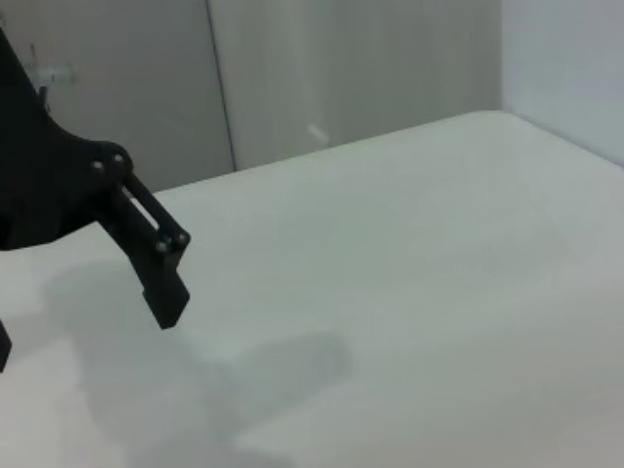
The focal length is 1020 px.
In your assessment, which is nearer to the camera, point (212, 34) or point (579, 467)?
point (579, 467)

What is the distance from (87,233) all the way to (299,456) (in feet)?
0.999

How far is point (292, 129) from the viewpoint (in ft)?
5.848

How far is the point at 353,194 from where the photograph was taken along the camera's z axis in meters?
0.756

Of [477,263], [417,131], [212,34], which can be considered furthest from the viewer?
[212,34]

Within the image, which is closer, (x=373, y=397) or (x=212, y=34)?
(x=373, y=397)

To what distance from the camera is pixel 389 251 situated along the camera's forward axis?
675 mm

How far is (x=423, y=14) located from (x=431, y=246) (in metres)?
0.674

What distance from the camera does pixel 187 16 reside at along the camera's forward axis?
6.455 feet

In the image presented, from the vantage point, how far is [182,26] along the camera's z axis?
197.1 centimetres

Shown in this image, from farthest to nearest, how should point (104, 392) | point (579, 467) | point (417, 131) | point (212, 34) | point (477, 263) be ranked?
1. point (212, 34)
2. point (417, 131)
3. point (477, 263)
4. point (104, 392)
5. point (579, 467)

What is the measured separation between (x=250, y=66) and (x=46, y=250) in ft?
3.981

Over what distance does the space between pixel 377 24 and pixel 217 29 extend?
65.6 centimetres

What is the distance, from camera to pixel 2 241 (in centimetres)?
39.0

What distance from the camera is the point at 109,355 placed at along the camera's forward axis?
0.592m

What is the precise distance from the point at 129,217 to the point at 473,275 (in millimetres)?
283

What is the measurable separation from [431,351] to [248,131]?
4.799 feet

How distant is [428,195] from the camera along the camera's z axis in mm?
746

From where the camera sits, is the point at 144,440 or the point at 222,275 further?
the point at 222,275

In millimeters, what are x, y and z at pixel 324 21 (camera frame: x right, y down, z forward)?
(19, -319, 1546)

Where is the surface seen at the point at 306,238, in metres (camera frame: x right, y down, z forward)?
(-0.004, 0.003, 0.702)

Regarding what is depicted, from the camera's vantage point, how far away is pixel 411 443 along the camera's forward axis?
19.61 inches

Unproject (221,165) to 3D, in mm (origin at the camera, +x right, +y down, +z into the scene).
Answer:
(-188, -142, 2125)
